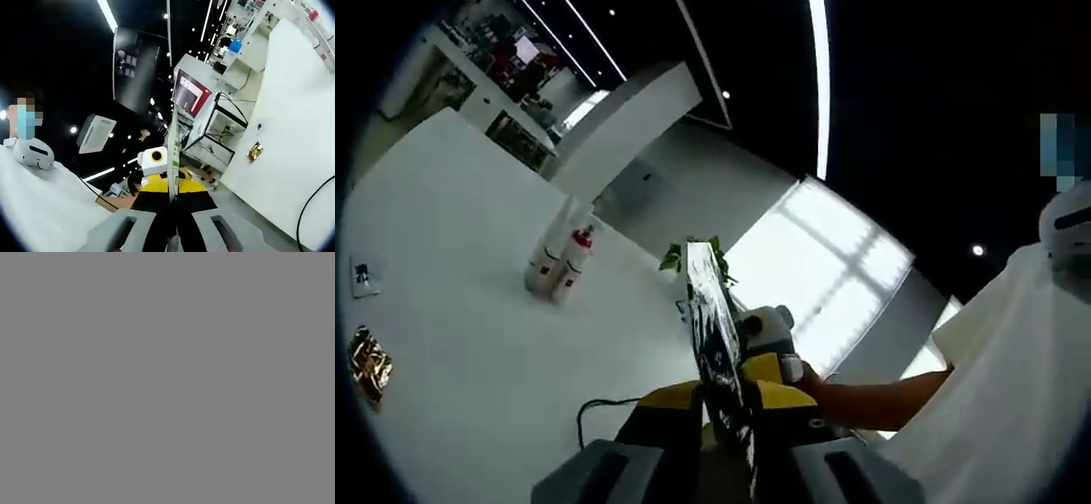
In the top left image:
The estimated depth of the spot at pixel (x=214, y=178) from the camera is 189.5 cm.
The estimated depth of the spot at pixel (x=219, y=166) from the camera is 181.6 cm.
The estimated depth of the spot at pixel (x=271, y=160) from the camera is 21.6 cm.
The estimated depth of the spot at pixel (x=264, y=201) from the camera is 16.2 cm.
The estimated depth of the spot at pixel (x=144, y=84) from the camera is 72.6 cm.
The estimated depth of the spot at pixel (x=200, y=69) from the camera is 439.1 cm.
